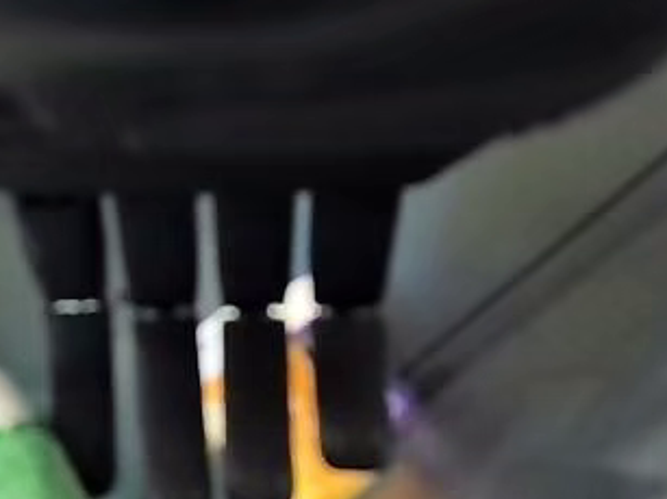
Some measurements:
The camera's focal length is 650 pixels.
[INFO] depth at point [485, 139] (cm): 7
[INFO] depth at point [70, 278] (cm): 12
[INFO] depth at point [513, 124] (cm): 7
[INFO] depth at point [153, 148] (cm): 7
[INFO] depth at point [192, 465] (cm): 12
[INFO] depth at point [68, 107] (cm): 6
